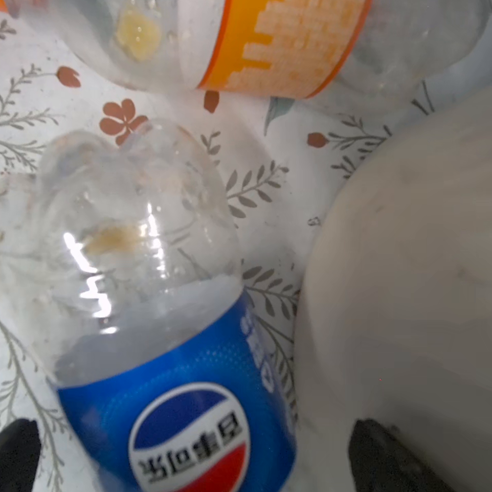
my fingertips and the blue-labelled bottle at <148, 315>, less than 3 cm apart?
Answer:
No.
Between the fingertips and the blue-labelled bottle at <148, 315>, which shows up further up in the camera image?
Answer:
The blue-labelled bottle at <148, 315>.
